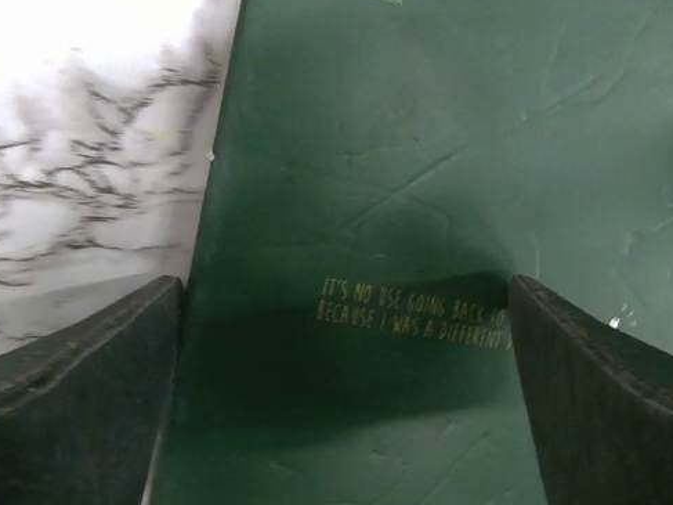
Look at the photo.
Q1. In the camera view, which horizontal direction from the green book at (517, 101) is the gripper in?
A1. left

Q2. Suppose the gripper extends 60 millimeters forward. Do the fingertips end up short of the point level with the green book at (517, 101)?
A2. no

